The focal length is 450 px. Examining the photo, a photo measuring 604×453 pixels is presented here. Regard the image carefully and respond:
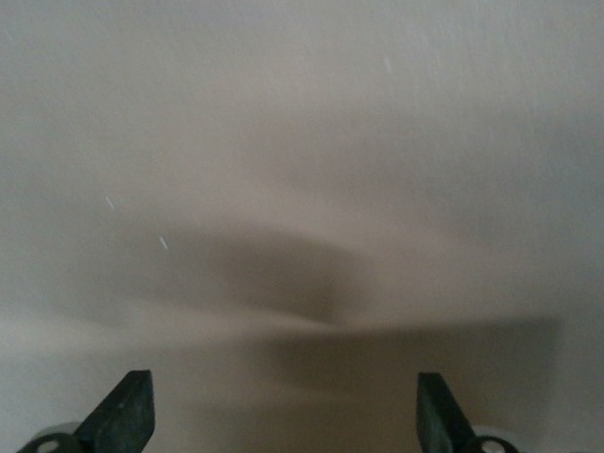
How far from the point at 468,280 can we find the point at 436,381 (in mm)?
68

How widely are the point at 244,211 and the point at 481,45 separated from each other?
105mm

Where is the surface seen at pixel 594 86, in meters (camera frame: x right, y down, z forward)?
(0.108, -0.052, 0.162)

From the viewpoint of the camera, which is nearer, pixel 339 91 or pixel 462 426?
pixel 462 426

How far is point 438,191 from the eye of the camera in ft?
0.58

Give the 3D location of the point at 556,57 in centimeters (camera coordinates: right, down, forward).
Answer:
(9.1, -6.0, 15.8)

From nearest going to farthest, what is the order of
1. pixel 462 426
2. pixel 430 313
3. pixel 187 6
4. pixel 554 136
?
pixel 462 426 → pixel 187 6 → pixel 554 136 → pixel 430 313

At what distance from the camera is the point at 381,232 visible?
18.4 centimetres

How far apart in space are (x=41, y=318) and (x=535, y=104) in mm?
219

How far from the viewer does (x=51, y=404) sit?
0.22m

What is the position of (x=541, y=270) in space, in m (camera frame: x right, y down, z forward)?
(0.105, 0.019, 0.194)

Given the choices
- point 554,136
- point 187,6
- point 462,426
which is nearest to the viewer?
point 462,426

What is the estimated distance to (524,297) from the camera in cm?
19.9

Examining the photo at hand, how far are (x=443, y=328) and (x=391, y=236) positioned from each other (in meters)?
0.06

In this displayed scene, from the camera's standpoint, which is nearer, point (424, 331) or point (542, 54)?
point (542, 54)

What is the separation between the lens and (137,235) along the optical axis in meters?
0.18

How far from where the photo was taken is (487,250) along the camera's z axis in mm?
189

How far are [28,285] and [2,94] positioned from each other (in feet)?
0.26

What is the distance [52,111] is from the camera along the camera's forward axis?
16.1cm

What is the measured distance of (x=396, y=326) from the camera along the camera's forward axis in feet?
0.67

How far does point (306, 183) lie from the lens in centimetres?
17.5

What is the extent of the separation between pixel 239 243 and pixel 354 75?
3.11 inches

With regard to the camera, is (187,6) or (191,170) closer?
(187,6)
